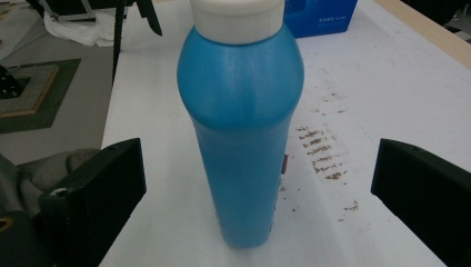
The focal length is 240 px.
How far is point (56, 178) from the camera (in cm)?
33.1
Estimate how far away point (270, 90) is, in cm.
8.4
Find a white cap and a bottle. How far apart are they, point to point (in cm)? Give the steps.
White cap: at (232, 21), depth ≈ 7.5 cm
Bottle: at (241, 69), depth ≈ 8.1 cm
Offset in the image plane ≈ 1.3 cm
Depth offset = 8.1 − 7.5 = 0.6 cm
Distance = √(offset in the image plane² + depth offset²) = √(1.3² + 0.6²) = 1.4 cm
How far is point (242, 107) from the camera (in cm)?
8.4
